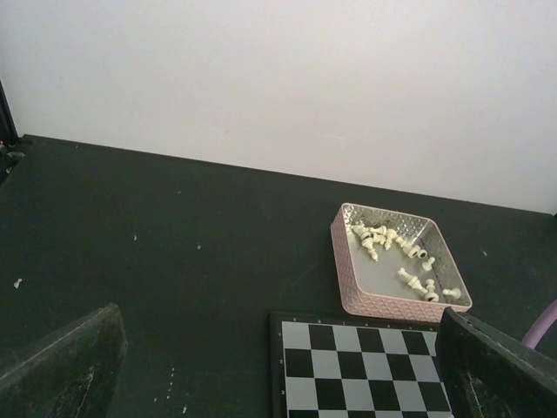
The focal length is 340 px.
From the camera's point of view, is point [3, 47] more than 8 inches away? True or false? true
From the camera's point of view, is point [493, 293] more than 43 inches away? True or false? false
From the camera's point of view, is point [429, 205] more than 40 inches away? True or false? false
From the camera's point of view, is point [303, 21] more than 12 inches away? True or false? true
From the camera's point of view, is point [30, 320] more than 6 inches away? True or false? true
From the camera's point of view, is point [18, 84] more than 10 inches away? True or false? true
